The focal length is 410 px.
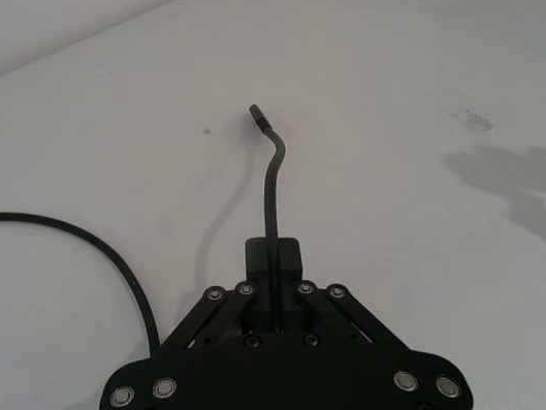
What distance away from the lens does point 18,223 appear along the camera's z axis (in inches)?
10.13

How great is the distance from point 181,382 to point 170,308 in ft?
0.43

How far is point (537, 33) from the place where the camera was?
38.1 centimetres

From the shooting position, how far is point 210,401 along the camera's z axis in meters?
0.09

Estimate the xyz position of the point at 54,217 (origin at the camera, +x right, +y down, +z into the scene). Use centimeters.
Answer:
(-14.3, 0.8, 25.9)

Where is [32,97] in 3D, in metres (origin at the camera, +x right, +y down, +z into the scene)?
(-0.196, -0.088, 0.326)

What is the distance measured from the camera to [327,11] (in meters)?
0.40

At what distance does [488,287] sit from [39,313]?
0.827 feet

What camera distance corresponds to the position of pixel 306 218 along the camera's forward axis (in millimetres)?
255

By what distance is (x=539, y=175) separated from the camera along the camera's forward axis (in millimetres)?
277

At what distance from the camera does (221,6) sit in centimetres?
40.4

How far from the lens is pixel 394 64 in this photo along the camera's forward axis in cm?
35.2

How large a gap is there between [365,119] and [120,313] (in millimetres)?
217

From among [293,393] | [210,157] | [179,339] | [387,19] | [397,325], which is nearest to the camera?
[293,393]

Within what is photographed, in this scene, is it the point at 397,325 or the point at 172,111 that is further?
the point at 172,111

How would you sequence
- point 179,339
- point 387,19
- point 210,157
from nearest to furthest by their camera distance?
point 179,339 → point 210,157 → point 387,19

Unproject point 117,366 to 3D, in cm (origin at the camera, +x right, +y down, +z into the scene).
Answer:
(-8.1, 8.3, 20.4)

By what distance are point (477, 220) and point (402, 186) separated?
50 millimetres

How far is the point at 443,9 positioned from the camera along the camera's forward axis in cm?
40.8

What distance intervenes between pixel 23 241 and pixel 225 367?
21.0 centimetres

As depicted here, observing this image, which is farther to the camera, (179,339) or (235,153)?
(235,153)

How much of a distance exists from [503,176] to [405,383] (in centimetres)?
22.5

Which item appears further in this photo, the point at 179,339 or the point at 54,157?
the point at 54,157
